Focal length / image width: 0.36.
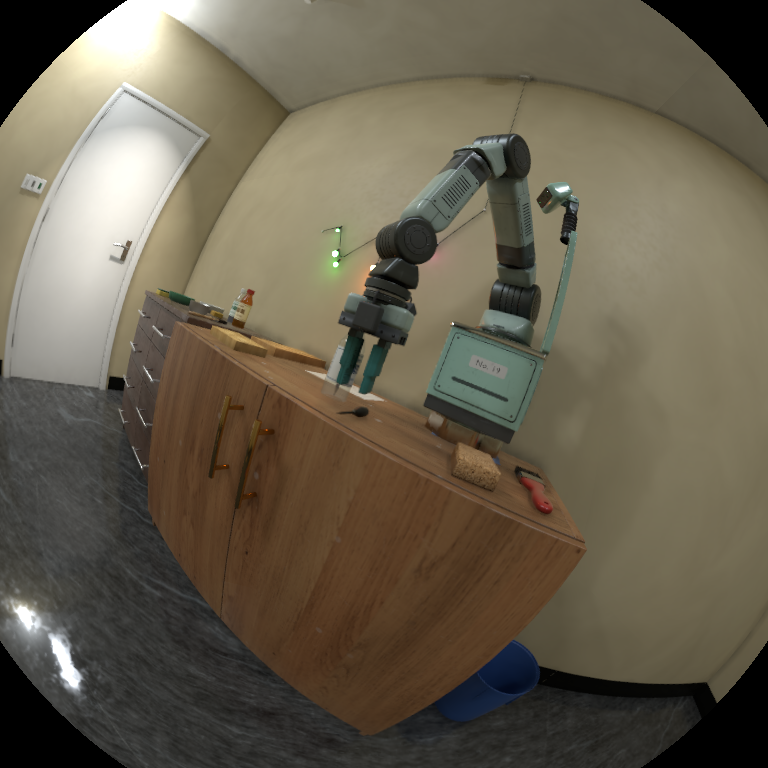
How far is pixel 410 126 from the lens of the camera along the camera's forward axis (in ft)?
3.260

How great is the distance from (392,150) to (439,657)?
5.617ft

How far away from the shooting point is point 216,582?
48.9cm

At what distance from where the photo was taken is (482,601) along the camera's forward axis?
262 millimetres

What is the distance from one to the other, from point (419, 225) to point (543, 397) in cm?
59.8

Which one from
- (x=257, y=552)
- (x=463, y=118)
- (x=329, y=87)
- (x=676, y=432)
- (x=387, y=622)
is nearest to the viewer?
(x=387, y=622)

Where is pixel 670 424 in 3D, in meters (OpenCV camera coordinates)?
(0.852, 0.120, 0.507)

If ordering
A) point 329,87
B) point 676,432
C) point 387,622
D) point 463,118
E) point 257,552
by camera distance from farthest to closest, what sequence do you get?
point 329,87 → point 463,118 → point 676,432 → point 257,552 → point 387,622

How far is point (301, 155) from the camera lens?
1.317m

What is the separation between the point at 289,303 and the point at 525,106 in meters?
1.549

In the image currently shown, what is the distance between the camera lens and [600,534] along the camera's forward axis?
1.856 feet

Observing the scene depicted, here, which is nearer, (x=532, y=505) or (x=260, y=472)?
(x=532, y=505)

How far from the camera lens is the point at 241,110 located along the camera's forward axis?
1233 mm

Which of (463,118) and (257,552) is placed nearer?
(257,552)

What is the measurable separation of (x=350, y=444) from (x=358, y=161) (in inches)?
55.76

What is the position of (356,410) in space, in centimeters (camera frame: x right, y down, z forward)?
(-4.6, 4.4, 45.9)

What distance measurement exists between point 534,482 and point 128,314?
2380 millimetres

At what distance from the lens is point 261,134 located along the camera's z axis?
1.512 meters

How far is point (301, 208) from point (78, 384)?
6.446 ft

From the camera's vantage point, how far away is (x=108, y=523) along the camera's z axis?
0.572 metres

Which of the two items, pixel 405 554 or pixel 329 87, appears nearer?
pixel 405 554

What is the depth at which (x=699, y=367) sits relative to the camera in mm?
462

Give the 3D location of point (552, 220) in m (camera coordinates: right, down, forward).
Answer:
(0.571, -0.554, 0.709)
